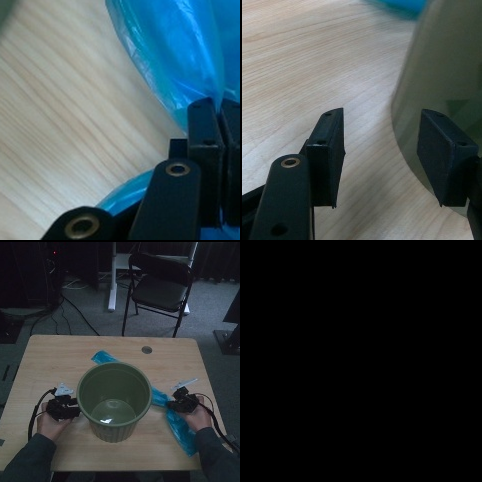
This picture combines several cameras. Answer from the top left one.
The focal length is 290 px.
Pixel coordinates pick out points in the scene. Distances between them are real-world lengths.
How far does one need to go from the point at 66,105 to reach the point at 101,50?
3.2 cm

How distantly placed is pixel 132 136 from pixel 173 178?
6.8 cm

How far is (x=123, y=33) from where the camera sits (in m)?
0.119

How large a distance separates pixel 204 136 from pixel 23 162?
0.097 meters

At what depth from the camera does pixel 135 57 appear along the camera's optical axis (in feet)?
0.382

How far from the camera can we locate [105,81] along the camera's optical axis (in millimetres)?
146

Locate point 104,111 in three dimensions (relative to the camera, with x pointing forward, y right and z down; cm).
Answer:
(14.3, -0.7, -0.4)

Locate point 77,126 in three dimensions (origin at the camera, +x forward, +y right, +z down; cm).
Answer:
(14.5, -1.9, 0.3)

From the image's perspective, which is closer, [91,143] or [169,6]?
[169,6]

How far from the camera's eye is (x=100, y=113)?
143 millimetres

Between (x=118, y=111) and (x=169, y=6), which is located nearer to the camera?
(x=169, y=6)

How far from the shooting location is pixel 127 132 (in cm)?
13.7

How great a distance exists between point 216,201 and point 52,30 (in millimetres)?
123

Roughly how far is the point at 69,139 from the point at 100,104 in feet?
0.071

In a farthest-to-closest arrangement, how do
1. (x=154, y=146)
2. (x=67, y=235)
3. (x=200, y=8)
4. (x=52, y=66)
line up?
(x=52, y=66), (x=154, y=146), (x=200, y=8), (x=67, y=235)

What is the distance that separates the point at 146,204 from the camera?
2.41 inches

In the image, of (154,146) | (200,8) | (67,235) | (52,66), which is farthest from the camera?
(52,66)

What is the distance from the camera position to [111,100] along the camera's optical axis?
143 mm

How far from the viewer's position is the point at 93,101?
0.476 feet

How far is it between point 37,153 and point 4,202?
26mm

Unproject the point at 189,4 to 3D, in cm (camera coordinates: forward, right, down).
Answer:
(10.2, 2.5, -4.2)

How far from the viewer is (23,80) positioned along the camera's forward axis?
0.517ft

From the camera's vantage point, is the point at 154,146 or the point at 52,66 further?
the point at 52,66
